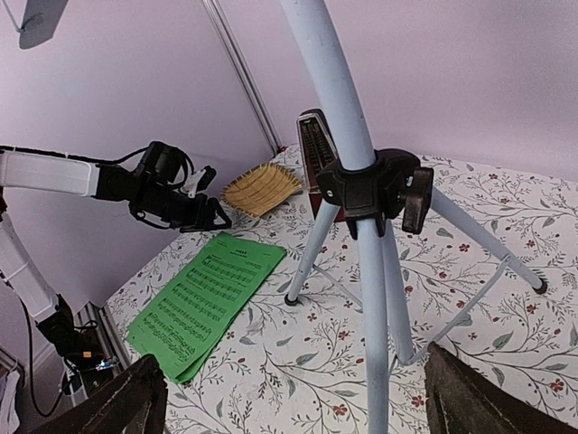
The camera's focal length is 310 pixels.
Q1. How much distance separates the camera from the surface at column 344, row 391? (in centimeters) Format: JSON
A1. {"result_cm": 31.9}

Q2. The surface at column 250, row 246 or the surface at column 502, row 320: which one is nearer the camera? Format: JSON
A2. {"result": "surface at column 502, row 320"}

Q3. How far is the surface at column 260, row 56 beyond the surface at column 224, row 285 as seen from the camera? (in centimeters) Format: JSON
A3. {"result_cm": 23.6}

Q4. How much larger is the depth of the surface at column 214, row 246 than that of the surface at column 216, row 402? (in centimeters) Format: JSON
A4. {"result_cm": 29.3}

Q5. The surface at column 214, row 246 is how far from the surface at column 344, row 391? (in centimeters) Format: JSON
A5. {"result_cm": 42.6}

